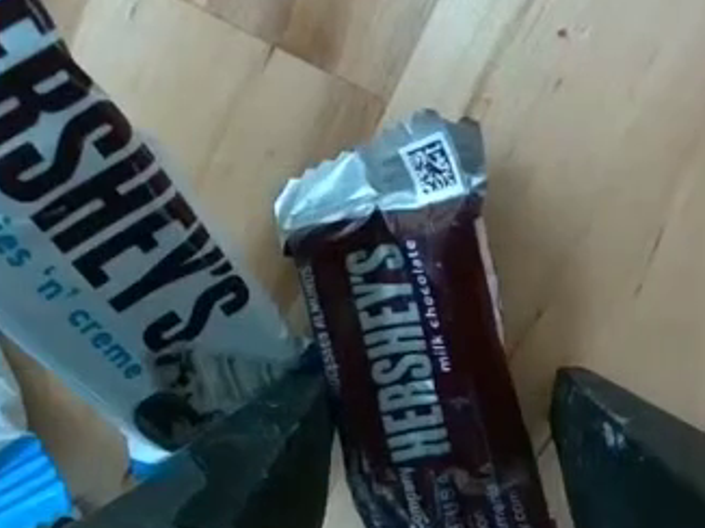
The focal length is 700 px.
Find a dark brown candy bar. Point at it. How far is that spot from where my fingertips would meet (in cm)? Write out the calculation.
Where the fingertips would meet: at (452, 403), depth ≈ 11.0 cm
Dark brown candy bar: at (437, 438), depth ≈ 8.6 cm
Ahead = object depth - fingertip depth = 8.6 - 11.0 = -2.4 cm
Right of the fingertips ≈ -0.4 cm
Down from the fingertips ≈ 0.0 cm
Straight-line distance = √(ahead² + right² + down²) = √((-2.4)² + (-0.4)² + 0.0²) = 2.4 cm
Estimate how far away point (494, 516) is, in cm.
8.8
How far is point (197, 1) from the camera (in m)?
0.082
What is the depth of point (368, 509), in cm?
8.9
